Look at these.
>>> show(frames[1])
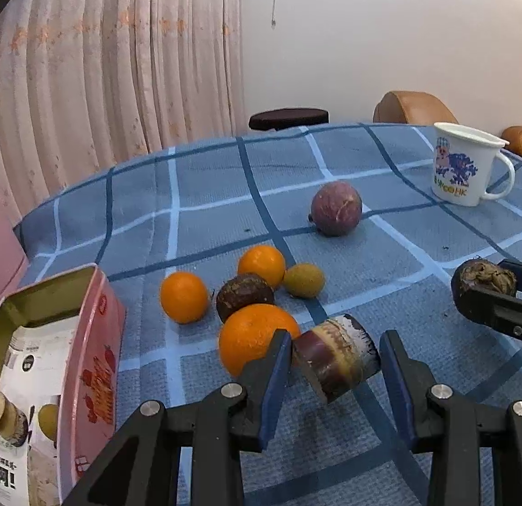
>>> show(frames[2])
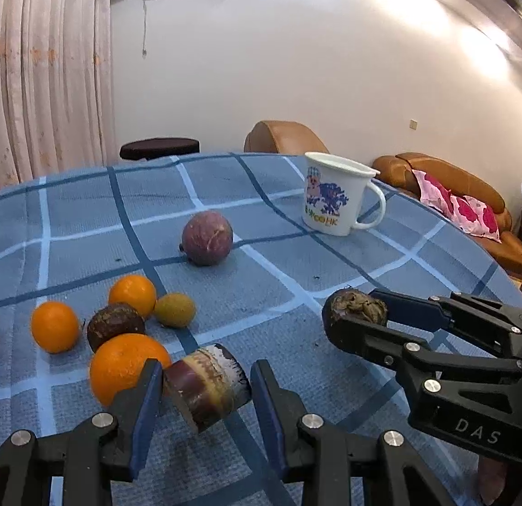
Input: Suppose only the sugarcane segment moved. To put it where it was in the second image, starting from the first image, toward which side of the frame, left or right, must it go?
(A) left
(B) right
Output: (A) left
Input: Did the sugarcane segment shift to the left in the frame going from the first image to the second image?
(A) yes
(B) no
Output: (A) yes
